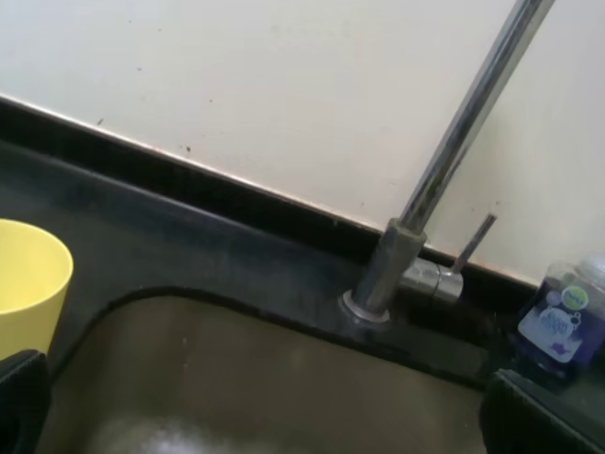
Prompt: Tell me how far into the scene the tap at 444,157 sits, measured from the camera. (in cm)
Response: It's 37.8 cm away.

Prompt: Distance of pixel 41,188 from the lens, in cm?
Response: About 43.1 cm from the camera.

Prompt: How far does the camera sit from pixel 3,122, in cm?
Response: Looks like 46.7 cm.

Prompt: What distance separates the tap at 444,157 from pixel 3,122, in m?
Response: That's roughly 0.461 m.

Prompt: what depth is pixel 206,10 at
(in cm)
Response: Around 43.3 cm.

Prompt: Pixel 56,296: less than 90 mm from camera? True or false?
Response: false

